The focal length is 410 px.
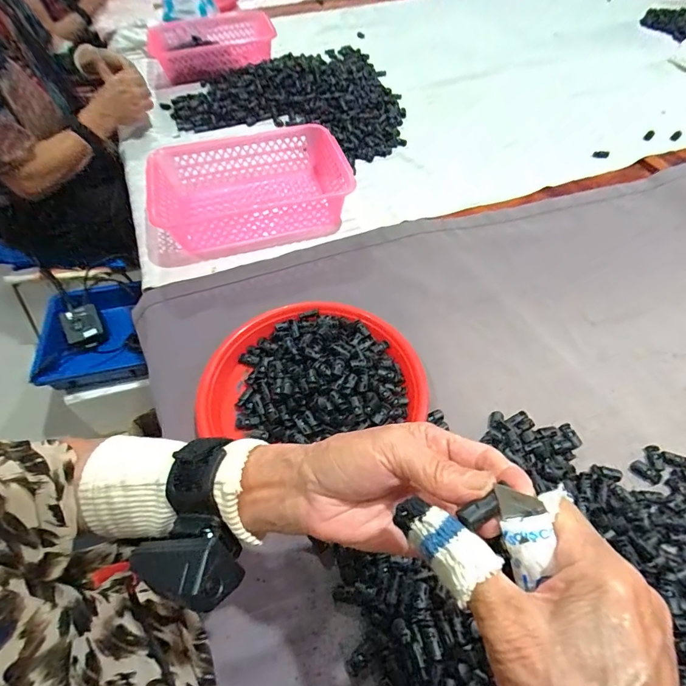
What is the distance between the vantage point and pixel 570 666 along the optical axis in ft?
0.452

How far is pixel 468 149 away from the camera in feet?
2.697

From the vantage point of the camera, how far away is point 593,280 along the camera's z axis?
23.71 inches

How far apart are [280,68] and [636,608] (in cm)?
111.4

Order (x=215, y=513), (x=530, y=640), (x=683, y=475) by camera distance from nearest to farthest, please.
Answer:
(x=530, y=640) → (x=215, y=513) → (x=683, y=475)

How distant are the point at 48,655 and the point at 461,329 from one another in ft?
1.683

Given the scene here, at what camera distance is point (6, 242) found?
929 mm

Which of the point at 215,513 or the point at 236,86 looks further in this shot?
the point at 236,86

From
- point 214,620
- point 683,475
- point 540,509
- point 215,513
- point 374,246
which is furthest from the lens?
point 374,246

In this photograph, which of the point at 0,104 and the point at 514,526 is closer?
the point at 514,526

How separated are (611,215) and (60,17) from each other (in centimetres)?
188.0

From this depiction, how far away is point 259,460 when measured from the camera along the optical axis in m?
0.253

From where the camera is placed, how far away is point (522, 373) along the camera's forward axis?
0.516 m

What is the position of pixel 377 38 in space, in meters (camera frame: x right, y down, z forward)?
(0.103, -0.898, 1.200)

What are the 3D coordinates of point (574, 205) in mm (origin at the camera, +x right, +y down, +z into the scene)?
(393, -234, 693)

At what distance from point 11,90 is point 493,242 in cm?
89.7

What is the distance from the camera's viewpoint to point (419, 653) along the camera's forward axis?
0.338 m

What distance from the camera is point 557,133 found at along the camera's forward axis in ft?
2.756

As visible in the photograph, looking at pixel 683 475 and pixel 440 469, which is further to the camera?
pixel 683 475

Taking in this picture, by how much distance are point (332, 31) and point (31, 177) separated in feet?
3.110

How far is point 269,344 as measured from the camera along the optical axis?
52.2 centimetres

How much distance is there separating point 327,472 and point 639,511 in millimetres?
368

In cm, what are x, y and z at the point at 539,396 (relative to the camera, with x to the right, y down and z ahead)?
(23.6, 6.4, 49.1)
